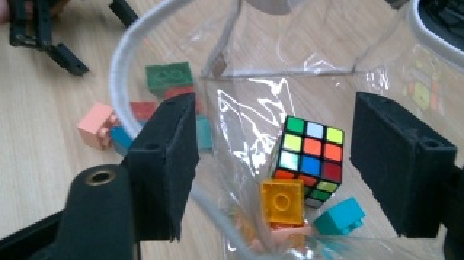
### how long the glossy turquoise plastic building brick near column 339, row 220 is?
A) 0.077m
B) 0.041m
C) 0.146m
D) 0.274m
B)

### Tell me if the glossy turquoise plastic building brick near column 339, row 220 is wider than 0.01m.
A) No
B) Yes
B)

